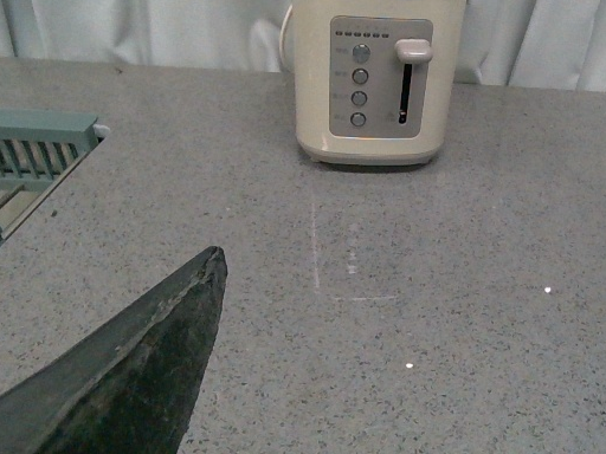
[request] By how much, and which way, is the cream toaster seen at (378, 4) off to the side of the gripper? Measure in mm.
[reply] left by 6 millimeters
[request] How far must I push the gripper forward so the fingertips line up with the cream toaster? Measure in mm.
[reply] 327 millimeters
